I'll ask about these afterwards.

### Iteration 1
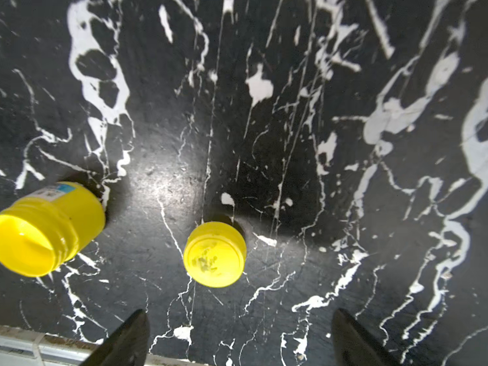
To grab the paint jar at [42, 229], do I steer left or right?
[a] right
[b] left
[b] left

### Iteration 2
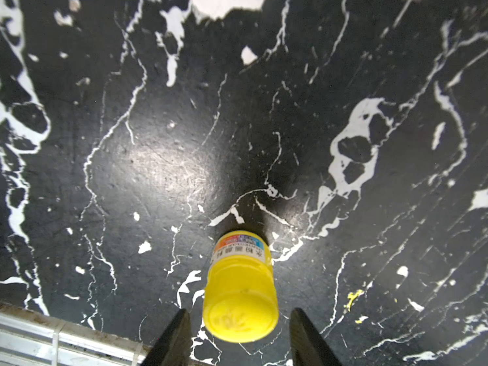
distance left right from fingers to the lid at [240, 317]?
Left by 1 mm.
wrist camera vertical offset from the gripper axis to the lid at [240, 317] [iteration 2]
Up by 5 mm.

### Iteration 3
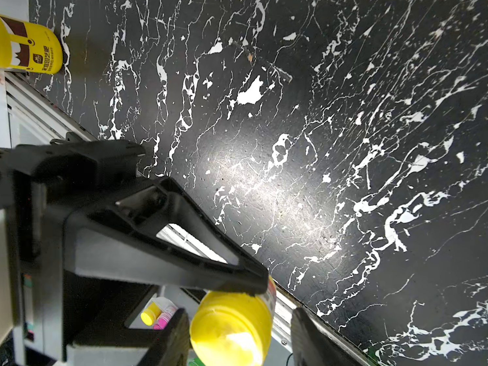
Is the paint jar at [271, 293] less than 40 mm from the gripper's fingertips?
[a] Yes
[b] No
[a] Yes
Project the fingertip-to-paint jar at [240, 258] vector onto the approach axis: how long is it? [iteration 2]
16 mm.
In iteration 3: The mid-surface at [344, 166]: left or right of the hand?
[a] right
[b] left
[a] right
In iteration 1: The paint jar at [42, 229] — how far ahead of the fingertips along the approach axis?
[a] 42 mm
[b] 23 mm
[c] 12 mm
[c] 12 mm
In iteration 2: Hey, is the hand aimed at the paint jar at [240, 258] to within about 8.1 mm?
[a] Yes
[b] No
[b] No
